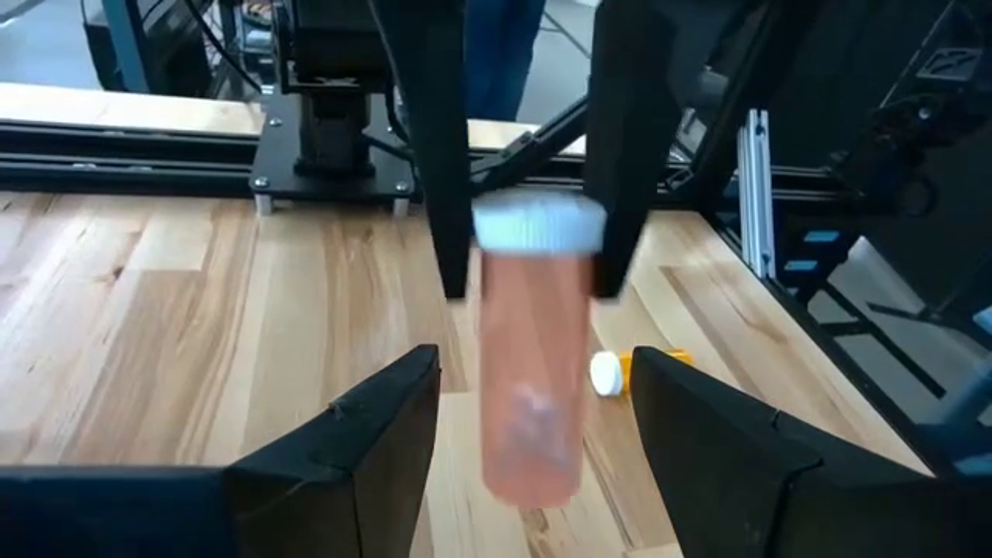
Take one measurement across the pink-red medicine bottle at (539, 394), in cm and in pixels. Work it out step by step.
Physical span ≈ 6.9 cm
Opposite edges: (539, 189), (539, 506)
Apparent span = 506 - 189 = 317 px
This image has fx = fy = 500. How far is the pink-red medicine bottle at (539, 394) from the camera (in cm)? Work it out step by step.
Depth = focal length * physical span / apparent span = 500 * 6.9 / 317 = 10.9 cm
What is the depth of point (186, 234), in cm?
35.5
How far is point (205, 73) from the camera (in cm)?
176.4
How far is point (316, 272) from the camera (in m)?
0.350
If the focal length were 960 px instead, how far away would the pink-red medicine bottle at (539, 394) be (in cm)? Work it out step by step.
Depth = focal length * physical span / apparent span = 960 * 6.9 / 317 = 20.9 cm
